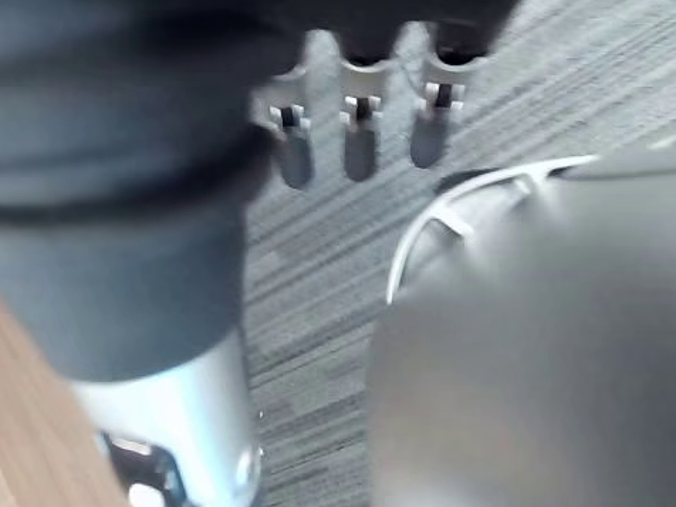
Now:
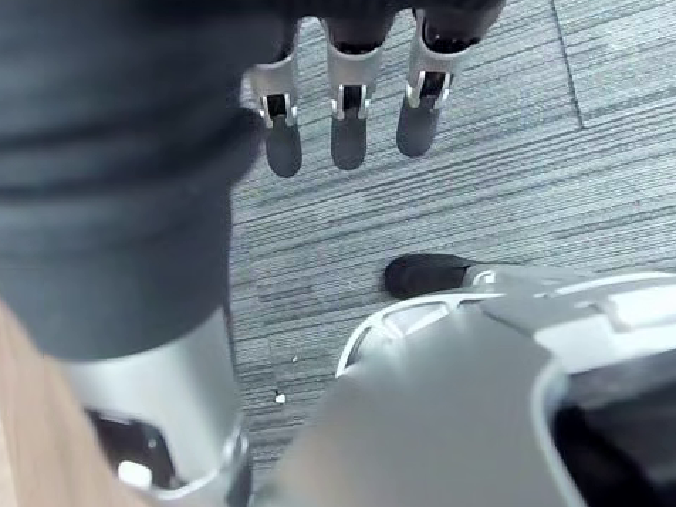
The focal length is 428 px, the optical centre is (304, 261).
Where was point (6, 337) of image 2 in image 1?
[10, 452]
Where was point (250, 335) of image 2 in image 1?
hidden
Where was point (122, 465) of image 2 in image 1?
on the gripper
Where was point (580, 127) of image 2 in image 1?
hidden
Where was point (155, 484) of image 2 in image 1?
on the gripper
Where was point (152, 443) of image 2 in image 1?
on the gripper
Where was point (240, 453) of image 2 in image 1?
on the gripper
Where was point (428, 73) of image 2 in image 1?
on the gripper
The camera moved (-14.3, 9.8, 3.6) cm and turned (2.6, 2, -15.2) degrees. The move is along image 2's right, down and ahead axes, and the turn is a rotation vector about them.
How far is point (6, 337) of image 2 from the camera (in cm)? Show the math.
In image 1: (10, 452)
Lens distortion: small
Corrected for the turn = (10, 452) rotated by (-2.6, -2, 15.2) degrees = (-63, 391)
Disparity in x = -63 − 6 = -69 px
Pixels from centre = -63 − 304 = -367 px
Depth = (focal length × move right − pixels from centre × move ahead) ÷ disparity = (428 × (-14.3) − (-367) × 3.6) ÷ (-69) = (-6120.4 − (-1321.2)) ÷ (-69) = -4799.2 ÷ (-69) = 69.6 cm
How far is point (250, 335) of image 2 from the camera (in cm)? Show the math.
In image 1: hidden, so can't triangulate
Estimated depth ≈ 65.3 cm
